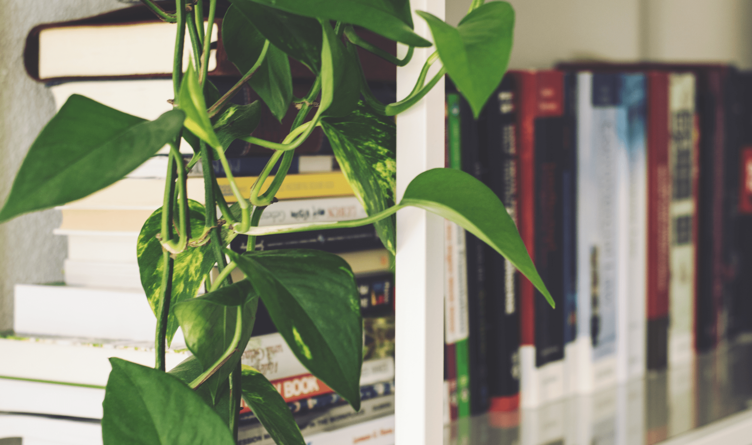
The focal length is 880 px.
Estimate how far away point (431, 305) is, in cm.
36.7
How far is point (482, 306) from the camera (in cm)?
54.5
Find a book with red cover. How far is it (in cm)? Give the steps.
Pixel: (541, 232)
Edge pixels: (539, 72), (541, 402)
Apparent size = √((541 - 539)² + (402 - 72)²) = 330 px
True size ≈ 21.0 cm
Distance = focal length · true size / apparent size = 880 · 21.0 / 330 = 56.0 cm
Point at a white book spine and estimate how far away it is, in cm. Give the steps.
Pixel: (585, 230)
Edge pixels: (585, 72), (585, 391)
Apparent size = 391 - 72 = 319 px
True size ≈ 21.1 cm
Distance = focal length · true size / apparent size = 880 · 21.1 / 319 = 58.2 cm
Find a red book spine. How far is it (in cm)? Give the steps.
Pixel: (658, 218)
Edge pixels: (658, 72), (658, 367)
Apparent size = 367 - 72 = 295 px
True size ≈ 21.0 cm
Distance = focal length · true size / apparent size = 880 · 21.0 / 295 = 62.6 cm
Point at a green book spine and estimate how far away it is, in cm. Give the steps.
Pixel: (462, 280)
Edge pixels: (451, 92), (465, 416)
Apparent size = √((465 - 451)² + (416 - 92)²) = 324 px
True size ≈ 19.5 cm
Distance = focal length · true size / apparent size = 880 · 19.5 / 324 = 53.0 cm
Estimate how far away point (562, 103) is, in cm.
57.4
